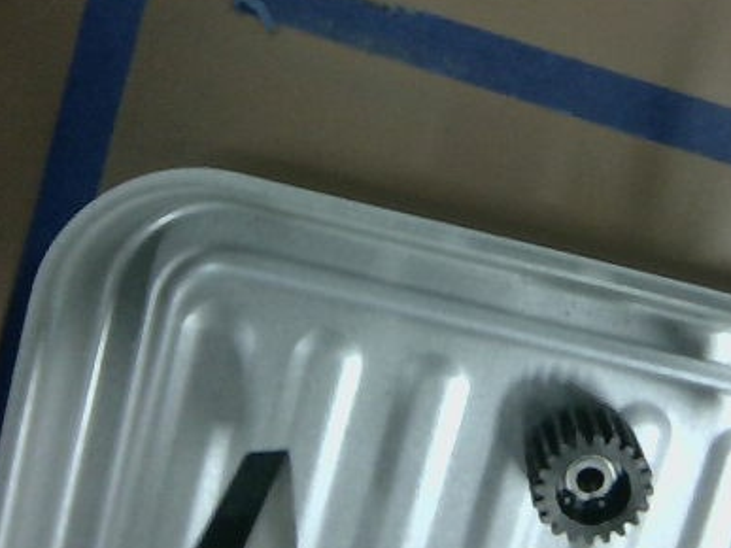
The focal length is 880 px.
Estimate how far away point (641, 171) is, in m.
0.161
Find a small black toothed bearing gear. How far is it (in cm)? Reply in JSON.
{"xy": [586, 465], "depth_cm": 15.6}
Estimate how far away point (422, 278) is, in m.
0.159
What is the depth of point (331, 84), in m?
0.157
